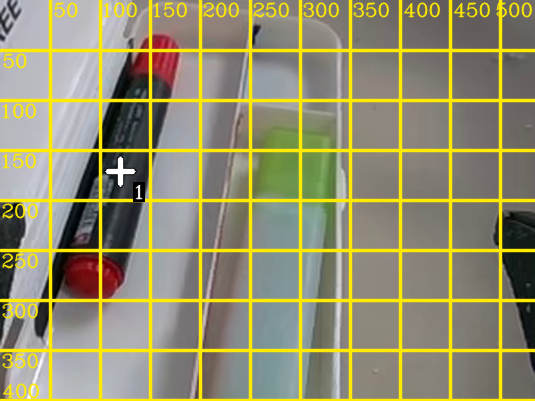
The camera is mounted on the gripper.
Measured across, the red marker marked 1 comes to 1.7 centimeters.
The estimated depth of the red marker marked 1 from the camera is 22.8 centimeters.
